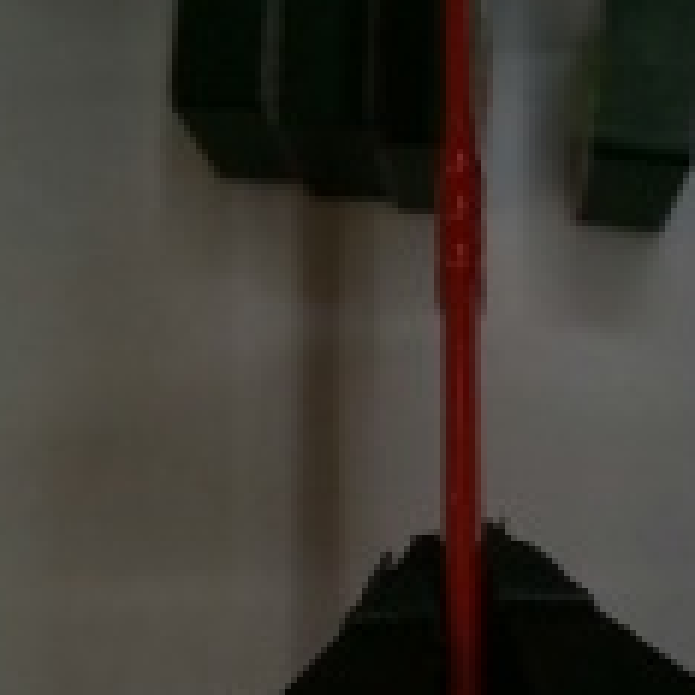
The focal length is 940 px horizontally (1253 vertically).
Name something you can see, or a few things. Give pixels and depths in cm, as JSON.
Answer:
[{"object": "white board", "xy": [62, 632], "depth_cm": 23.8}]

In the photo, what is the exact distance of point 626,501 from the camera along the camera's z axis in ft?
0.737

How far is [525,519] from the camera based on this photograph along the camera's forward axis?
227mm

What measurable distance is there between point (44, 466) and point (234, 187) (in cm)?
7.4

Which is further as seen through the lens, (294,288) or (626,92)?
(294,288)

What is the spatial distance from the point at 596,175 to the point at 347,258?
0.213ft

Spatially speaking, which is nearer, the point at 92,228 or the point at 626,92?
the point at 626,92

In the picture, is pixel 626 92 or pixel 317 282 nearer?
pixel 626 92

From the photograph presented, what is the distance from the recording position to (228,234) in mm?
249

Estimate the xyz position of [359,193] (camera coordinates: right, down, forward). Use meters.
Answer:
(0.003, -0.029, 0.242)

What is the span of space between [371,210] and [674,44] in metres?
0.079

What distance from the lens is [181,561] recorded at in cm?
23.7

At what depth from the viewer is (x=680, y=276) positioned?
232 millimetres

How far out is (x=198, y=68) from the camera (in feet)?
0.707

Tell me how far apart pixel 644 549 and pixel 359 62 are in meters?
0.109

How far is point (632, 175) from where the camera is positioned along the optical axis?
21.1 centimetres

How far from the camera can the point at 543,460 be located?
0.751ft

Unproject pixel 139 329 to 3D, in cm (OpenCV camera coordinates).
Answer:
(-5.4, -0.3, 24.9)
